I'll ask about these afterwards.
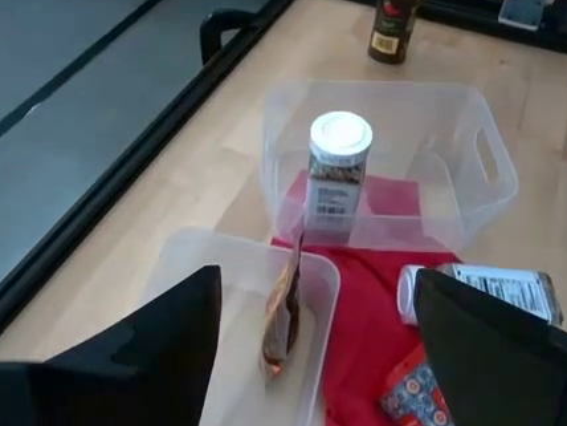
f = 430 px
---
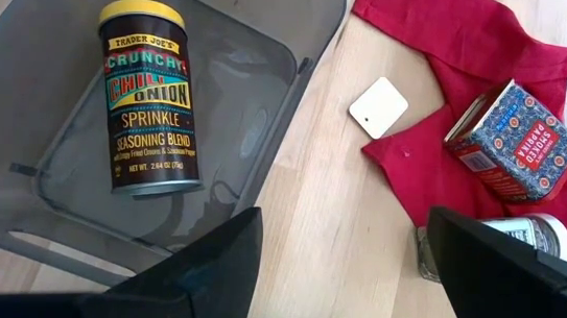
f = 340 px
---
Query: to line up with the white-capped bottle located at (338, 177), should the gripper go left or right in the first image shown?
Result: right
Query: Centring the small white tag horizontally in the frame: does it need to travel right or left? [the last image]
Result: left
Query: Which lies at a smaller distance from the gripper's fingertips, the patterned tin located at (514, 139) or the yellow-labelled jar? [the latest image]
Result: yellow-labelled jar
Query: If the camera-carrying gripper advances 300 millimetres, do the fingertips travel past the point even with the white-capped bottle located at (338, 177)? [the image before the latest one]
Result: Yes.
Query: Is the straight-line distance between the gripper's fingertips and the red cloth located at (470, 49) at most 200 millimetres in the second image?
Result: No.
